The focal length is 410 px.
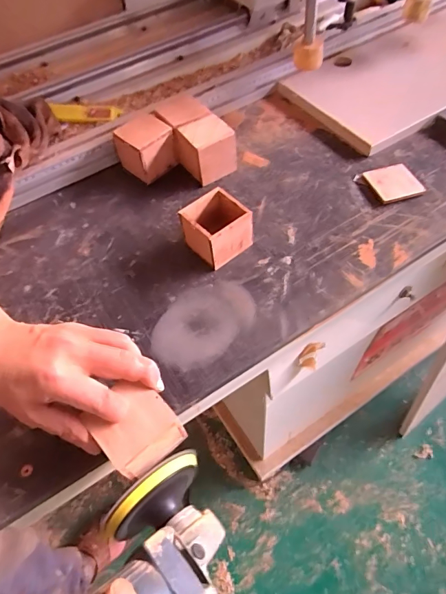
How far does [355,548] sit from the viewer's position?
102.0 centimetres

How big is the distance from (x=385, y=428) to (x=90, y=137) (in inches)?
43.51

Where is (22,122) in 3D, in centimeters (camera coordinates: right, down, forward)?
(-27.9, -24.3, 57.1)

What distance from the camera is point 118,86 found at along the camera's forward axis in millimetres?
700

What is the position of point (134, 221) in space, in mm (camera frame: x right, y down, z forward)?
(-119, -102, 551)

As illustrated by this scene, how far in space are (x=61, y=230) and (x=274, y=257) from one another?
28.5 cm

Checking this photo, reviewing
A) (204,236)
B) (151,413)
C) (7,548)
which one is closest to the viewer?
(151,413)

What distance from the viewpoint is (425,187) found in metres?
0.555

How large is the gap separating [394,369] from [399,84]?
2.347ft

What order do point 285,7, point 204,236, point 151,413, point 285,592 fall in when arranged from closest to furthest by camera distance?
point 151,413
point 204,236
point 285,7
point 285,592

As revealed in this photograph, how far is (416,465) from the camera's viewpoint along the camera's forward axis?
44.45 inches

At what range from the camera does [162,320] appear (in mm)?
460

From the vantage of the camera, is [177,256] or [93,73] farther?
[93,73]

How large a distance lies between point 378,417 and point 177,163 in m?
0.982

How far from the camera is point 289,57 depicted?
26.09 inches

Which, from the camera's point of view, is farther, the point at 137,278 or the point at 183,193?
the point at 183,193

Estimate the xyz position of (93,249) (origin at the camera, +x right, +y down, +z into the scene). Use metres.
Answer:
(-0.168, -0.062, 0.532)

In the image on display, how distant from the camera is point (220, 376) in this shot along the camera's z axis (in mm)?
418

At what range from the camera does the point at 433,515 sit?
3.457 feet

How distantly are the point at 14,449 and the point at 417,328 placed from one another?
886 millimetres

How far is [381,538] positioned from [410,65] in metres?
1.059

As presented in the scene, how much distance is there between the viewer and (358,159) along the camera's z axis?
0.590 meters
